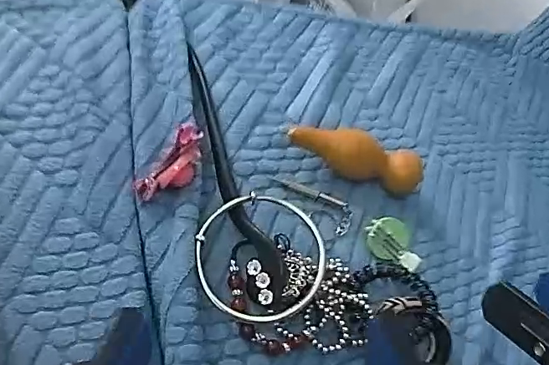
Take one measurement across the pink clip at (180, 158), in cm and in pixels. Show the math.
True span: about 4.5 cm
Edge pixels: (148, 201), (201, 131)
Span in the image = sqrt((201 - 148)^2 + (201 - 131)^2) = 88 px
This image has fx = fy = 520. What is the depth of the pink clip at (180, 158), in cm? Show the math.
Distance from the camera = focal length * true span / span in the image = 520 * 4.5 / 88 = 26.6 cm
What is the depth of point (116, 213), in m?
0.248
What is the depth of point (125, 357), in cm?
10.1
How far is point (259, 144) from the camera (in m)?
0.300
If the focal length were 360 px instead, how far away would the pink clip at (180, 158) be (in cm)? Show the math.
Distance from the camera = focal length * true span / span in the image = 360 * 4.5 / 88 = 18.4 cm
